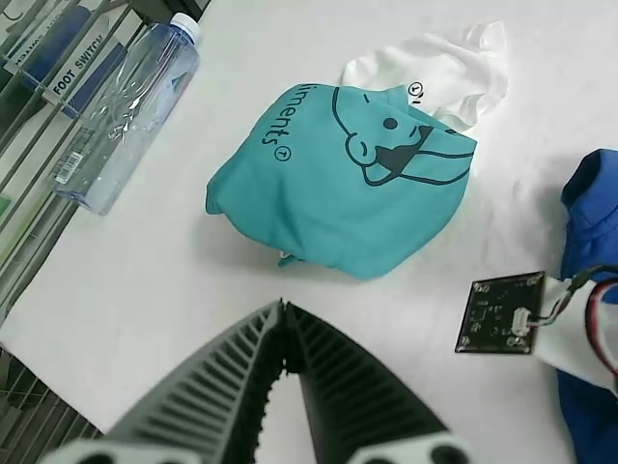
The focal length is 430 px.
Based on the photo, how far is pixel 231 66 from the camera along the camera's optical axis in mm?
481

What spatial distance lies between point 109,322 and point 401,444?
1.230 ft

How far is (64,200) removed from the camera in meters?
0.51

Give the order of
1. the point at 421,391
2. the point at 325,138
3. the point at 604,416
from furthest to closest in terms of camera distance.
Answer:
the point at 325,138 → the point at 421,391 → the point at 604,416

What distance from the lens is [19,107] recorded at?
537 mm

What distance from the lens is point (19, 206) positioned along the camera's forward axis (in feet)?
1.64

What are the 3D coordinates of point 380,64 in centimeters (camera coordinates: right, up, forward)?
(6.3, 14.9, 38.7)

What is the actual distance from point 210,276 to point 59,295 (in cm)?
17.5

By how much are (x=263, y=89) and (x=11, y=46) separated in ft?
1.06

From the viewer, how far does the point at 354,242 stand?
307 millimetres

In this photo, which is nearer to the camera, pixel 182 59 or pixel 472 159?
pixel 472 159

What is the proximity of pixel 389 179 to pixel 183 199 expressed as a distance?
213 millimetres

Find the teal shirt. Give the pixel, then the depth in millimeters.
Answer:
[348, 174], 308 millimeters

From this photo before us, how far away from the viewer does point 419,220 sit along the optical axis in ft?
1.00

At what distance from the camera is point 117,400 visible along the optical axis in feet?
1.17

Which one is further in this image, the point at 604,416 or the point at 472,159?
the point at 472,159

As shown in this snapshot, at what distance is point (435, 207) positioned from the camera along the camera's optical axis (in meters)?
0.30

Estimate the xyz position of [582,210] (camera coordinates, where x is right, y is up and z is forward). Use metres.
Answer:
(0.163, 0.013, 0.261)
